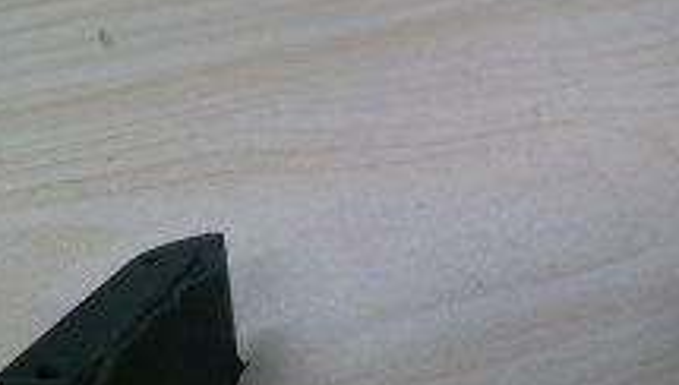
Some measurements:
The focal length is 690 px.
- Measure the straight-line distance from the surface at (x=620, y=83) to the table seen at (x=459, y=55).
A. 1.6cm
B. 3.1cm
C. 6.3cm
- B
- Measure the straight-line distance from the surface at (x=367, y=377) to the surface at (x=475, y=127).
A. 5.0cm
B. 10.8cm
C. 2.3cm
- A
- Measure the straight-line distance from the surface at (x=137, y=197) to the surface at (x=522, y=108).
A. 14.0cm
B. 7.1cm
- B
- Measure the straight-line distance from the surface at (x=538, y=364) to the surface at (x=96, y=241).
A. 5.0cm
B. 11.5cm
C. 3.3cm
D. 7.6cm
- D
